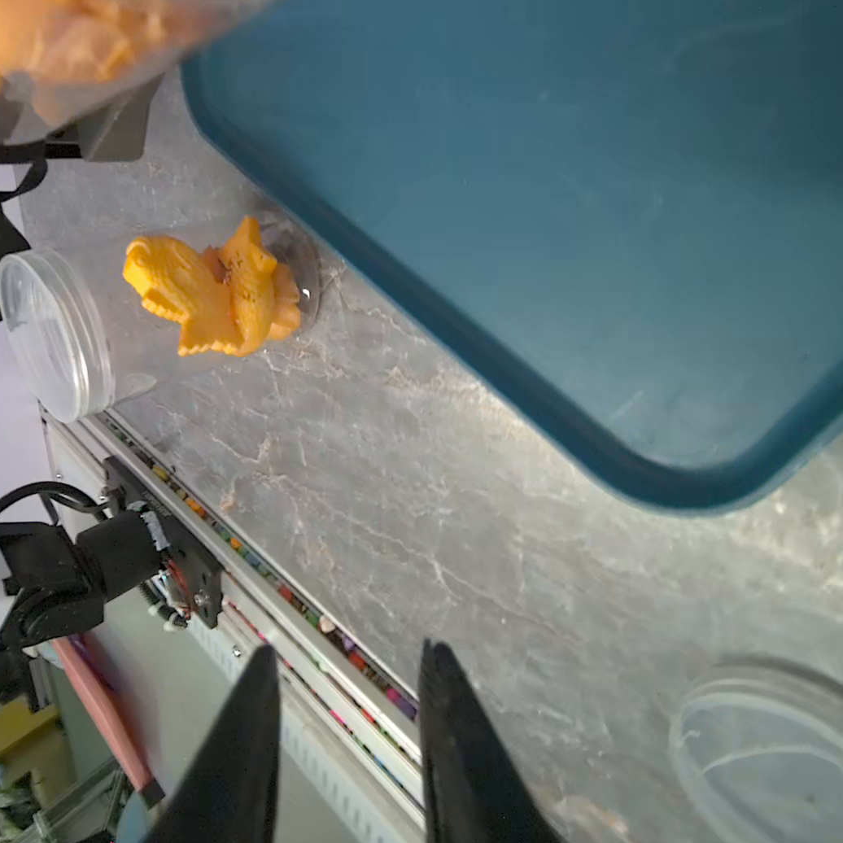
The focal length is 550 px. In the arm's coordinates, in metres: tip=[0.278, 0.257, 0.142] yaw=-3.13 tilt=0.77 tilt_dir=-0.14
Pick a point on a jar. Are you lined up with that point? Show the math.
Jar: at (94, 351)
Going straight down, the gripper lands at: (619, 427)
Offset right in the picture ≈ -0.151 m
Offset up in the picture ≈ 0.016 m
Picture right, in the arm's axes = (cos(yaw), sin(yaw)) = (cos(-3.13), sin(-3.13)) = (-1.000, -0.012)
Picture up, in the arm's axes = (-sin(yaw), cos(yaw)) = (0.012, -1.000)
Move = offset right * picture right + offset up * picture up = -0.151 * (-1.000, -0.012) + 0.016 * (0.012, -1.000) = (0.151, -0.014) m
Goal = tip + move = (0.278, 0.257) + (0.151, -0.014) = (0.429, 0.243) m
Length of the move = sqrt(0.151^2 + (-0.014)^2) = 0.152 m
Lined up (within 0.02 m)? 0.152 >= 0.02, so no
